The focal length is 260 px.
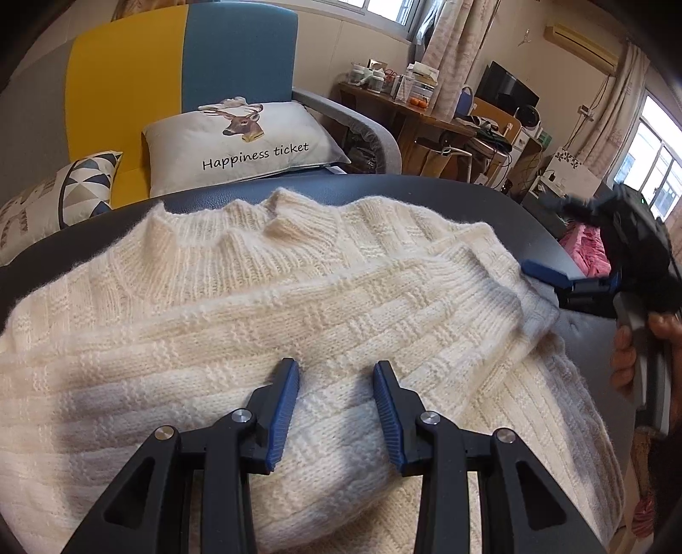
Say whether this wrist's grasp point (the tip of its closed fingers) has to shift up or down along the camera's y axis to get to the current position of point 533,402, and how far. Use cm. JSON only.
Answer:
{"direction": "down", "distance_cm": 4.3}

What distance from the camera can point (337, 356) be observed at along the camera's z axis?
0.398 feet

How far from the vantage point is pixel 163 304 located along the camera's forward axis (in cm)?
12.0

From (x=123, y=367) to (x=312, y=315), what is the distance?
0.098 metres

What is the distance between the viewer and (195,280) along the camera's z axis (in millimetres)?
135

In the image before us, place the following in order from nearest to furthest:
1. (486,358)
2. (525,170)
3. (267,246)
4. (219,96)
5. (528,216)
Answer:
(486,358) < (267,246) < (528,216) < (219,96) < (525,170)

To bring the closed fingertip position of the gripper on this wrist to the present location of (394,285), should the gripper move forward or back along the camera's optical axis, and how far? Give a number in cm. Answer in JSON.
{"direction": "forward", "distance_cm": 2.6}

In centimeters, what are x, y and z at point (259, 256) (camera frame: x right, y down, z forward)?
(-4.5, -2.5, 15.2)

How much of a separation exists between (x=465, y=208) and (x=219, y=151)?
52.1 centimetres

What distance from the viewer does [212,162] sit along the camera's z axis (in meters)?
0.485

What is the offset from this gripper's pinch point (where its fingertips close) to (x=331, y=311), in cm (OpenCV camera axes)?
(-0.2, -2.7, 0.5)

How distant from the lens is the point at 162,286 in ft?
0.419

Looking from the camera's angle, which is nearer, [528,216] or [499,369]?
[499,369]

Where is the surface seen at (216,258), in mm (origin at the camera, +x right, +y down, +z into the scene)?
(-73, -24, 149)

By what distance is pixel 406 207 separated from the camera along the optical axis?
9.05 inches

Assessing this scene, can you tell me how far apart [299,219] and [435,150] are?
106.9 centimetres

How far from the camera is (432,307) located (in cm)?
15.2

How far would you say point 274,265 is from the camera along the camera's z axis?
5.90 inches

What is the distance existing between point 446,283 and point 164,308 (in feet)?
0.580

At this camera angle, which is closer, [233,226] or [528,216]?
[233,226]

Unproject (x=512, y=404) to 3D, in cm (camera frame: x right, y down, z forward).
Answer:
(12.1, 7.3, 13.8)

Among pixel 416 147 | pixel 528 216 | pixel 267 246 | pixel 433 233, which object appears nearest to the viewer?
pixel 267 246

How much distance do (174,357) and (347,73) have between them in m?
1.385

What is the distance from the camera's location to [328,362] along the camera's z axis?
0.391ft

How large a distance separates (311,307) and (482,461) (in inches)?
4.13

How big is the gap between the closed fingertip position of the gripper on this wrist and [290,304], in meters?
0.039

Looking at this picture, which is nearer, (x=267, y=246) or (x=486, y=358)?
(x=486, y=358)
